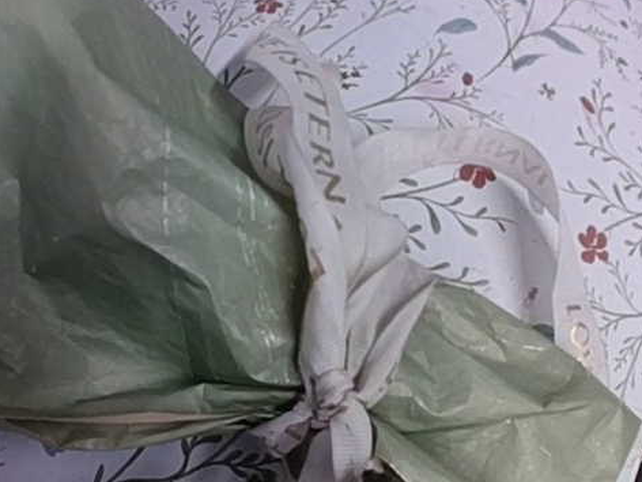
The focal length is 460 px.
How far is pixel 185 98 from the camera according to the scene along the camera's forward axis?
0.412 ft

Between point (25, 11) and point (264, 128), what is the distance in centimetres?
7.1

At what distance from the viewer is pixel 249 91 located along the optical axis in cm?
18.1

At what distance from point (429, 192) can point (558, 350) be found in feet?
0.25

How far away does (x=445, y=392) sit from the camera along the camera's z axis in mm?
112

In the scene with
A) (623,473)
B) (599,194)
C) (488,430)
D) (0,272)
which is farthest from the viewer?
(599,194)

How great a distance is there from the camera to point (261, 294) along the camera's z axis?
0.344ft

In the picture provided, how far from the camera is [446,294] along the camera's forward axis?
136mm

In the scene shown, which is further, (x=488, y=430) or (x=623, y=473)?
(x=623, y=473)

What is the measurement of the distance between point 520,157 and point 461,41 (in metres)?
0.08

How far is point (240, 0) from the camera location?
19.9cm

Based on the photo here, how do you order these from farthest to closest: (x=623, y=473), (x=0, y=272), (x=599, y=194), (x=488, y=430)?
(x=599, y=194) → (x=623, y=473) → (x=488, y=430) → (x=0, y=272)

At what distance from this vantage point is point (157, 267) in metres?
0.10

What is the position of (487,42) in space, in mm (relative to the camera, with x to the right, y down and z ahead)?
(84, -100, 210)

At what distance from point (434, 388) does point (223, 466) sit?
0.07 meters

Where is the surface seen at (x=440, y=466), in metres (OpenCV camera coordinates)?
(0.029, 0.054, 0.100)

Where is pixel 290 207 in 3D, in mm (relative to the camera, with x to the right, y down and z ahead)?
(-7, -8, 113)

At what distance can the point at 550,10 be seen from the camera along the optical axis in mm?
229

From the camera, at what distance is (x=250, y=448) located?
0.450 ft

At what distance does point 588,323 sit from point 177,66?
0.552 feet

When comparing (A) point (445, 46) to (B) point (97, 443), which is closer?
(B) point (97, 443)

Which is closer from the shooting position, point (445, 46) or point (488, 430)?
point (488, 430)

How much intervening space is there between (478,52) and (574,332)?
139 millimetres
